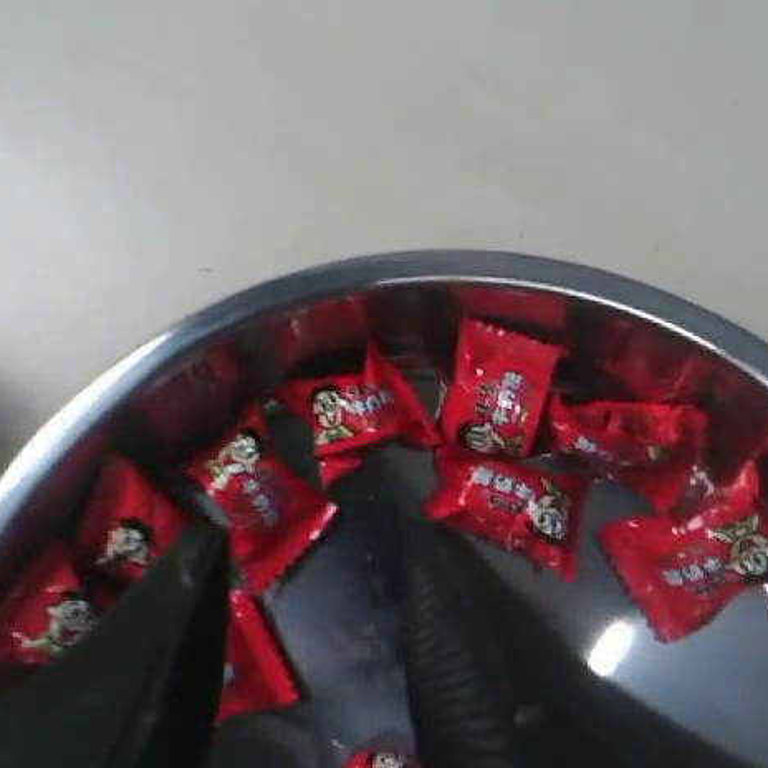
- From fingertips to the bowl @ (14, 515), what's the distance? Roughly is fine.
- Approximately 0.09 meters.
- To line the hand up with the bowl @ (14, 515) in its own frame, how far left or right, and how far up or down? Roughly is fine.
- Left 0.07 meters / down 0.02 meters.
